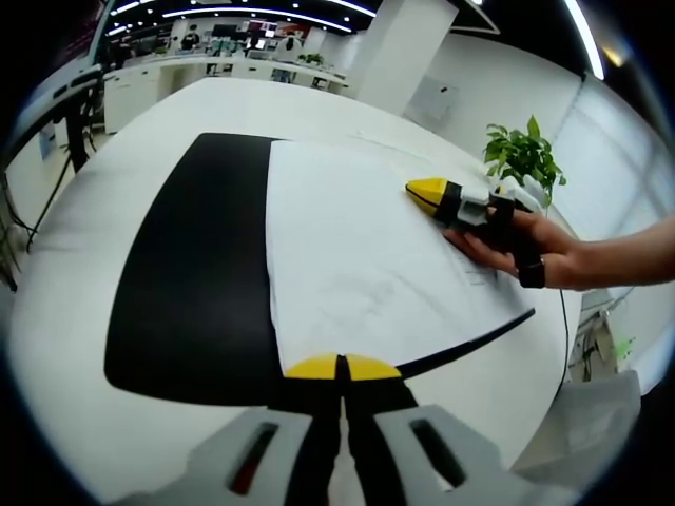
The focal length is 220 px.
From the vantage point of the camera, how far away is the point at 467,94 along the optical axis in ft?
6.76

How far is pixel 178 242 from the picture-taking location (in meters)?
0.13

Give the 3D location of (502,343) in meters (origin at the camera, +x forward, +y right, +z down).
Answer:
(0.181, 0.178, 0.099)

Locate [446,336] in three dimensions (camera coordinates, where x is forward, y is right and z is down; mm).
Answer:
(152, 84, 66)

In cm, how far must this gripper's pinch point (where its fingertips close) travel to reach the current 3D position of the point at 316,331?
2.4

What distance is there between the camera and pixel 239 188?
7.60 inches

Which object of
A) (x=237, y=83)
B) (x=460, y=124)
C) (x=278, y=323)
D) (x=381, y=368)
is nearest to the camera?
(x=381, y=368)

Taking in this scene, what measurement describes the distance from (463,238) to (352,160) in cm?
18.8

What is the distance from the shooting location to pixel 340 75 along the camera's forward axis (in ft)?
12.72

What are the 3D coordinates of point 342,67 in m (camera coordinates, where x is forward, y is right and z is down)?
(4.452, 0.053, -4.985)

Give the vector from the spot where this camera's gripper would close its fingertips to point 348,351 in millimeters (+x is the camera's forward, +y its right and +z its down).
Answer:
(9, 1, 1)

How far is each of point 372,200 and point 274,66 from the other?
2227 millimetres

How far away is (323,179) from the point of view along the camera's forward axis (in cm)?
24.4

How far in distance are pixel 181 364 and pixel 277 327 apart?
63 millimetres

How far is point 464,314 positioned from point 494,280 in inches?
4.00

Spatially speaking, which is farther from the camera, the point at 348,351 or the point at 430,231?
the point at 430,231

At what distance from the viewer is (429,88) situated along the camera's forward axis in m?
2.52

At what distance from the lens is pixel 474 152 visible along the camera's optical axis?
7.300 feet

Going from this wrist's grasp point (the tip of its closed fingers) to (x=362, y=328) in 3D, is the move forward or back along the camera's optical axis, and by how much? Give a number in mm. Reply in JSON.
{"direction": "forward", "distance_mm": 22}

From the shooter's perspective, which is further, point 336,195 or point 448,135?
point 448,135

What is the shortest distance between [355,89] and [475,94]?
5.289ft

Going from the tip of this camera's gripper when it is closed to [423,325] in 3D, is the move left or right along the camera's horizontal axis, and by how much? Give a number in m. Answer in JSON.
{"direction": "right", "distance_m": 0.059}

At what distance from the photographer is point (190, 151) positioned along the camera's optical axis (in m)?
0.21

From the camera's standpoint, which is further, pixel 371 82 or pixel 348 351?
pixel 371 82

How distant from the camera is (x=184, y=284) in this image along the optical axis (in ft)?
0.38

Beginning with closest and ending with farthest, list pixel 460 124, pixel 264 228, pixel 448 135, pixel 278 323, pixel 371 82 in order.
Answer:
pixel 278 323 → pixel 264 228 → pixel 371 82 → pixel 460 124 → pixel 448 135

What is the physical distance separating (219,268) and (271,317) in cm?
5.0
